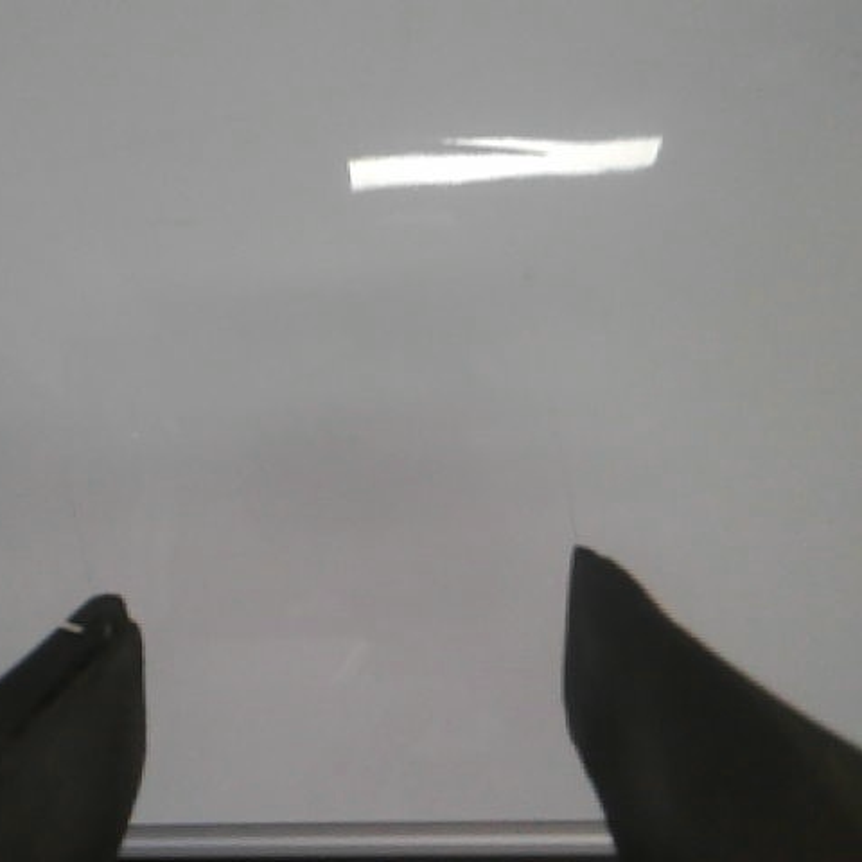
How far are the fingers' ends from the silver strip at 512,835, in inches? Answer in a sentence.
The distance separating the silver strip at 512,835 from the fingertips is 15.0 inches.
